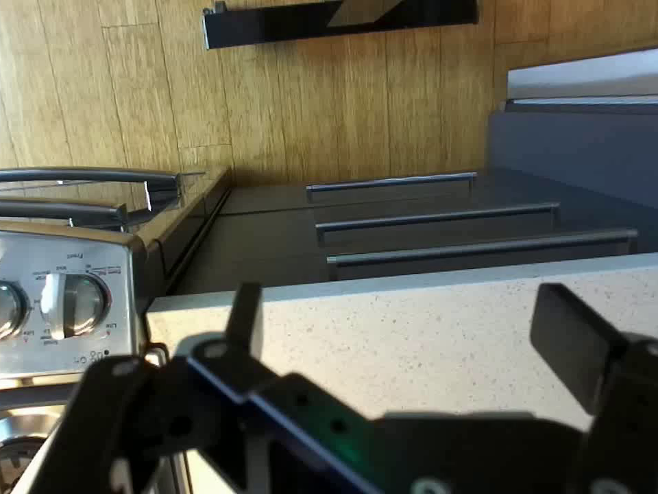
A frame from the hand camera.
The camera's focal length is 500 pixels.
Estimate the distance from the camera to the spot at (547, 141). Use a full sentence.
The camera's distance to the spot at (547, 141) comes out to 106.9 centimeters.
I wonder if the spot at (294, 300) is further away from the camera than the spot at (594, 247).
no
How much extra distance from the camera does the spot at (158, 126) have compared with the spot at (595, 306)? Use a full sentence.
The range offset of the spot at (158, 126) beyond the spot at (595, 306) is 85.4 centimeters.
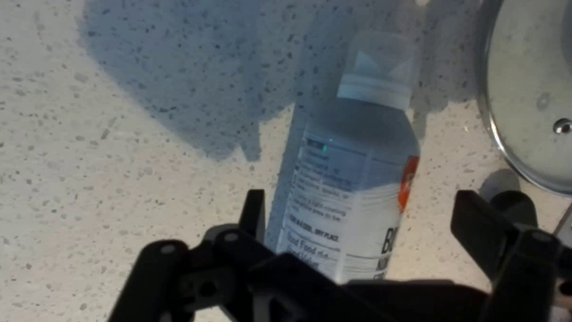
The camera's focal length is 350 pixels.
Estimate the distance from the camera to the spot at (422, 152). Use a full sentence.
The camera's distance to the spot at (422, 152) comes out to 21.1 centimeters.
I wonder if the spot at (219, 306) is further away from the camera than the spot at (309, 212).
no
How much extra distance from the camera does the spot at (217, 188) have compared with the spot at (215, 273)? Use a full sentence.
The range offset of the spot at (217, 188) beyond the spot at (215, 273) is 8.2 centimeters.
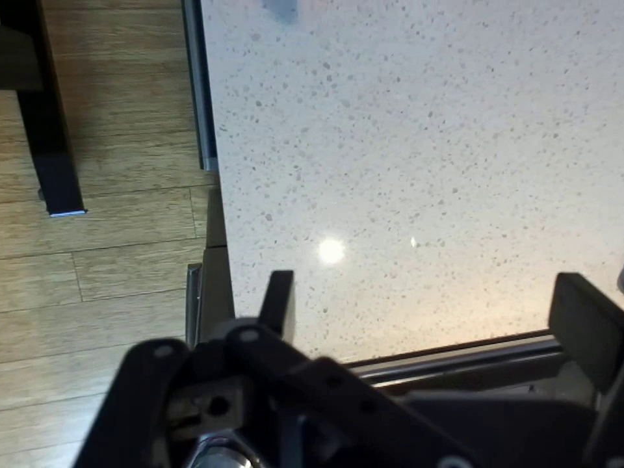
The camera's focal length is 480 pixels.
Estimate the distance from the camera to the spot at (390, 212). Use a full sentence.
The camera's distance to the spot at (390, 212) comes out to 36.0 centimeters.
I wonder if the spot at (88, 117) is further away from the camera than the spot at (479, 73).
yes
